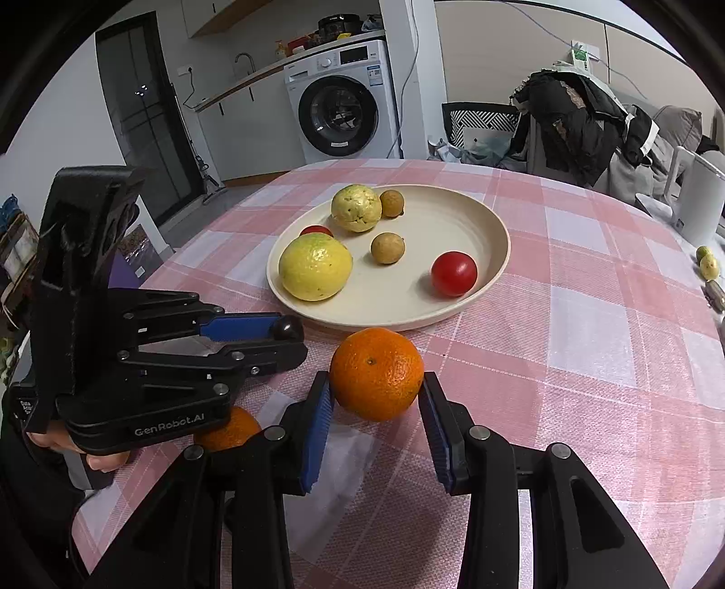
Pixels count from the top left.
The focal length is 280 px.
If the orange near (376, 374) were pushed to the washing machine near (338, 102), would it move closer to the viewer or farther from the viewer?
farther

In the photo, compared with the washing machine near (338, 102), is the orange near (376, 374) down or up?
down

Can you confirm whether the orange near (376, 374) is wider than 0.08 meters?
no

